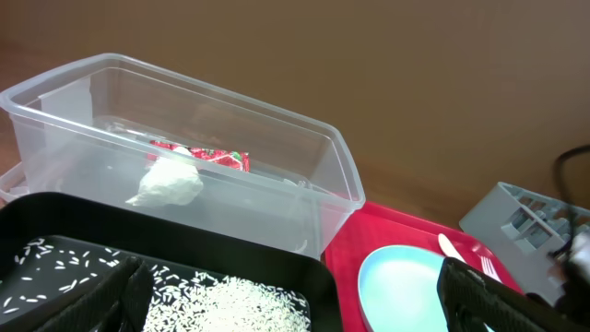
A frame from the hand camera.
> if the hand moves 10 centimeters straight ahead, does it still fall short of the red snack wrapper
yes
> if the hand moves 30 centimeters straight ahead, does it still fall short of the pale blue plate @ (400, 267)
no
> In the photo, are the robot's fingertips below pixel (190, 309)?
no
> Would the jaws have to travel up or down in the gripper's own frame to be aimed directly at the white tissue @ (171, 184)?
down
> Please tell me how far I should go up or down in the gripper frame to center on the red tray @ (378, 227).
20.3 centimeters down
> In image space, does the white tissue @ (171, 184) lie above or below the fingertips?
above
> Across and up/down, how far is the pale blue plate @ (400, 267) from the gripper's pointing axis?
13.3 centimeters right / 20.9 centimeters down
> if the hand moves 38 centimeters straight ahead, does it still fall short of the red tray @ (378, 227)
no
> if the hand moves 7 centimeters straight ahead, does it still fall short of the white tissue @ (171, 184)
yes
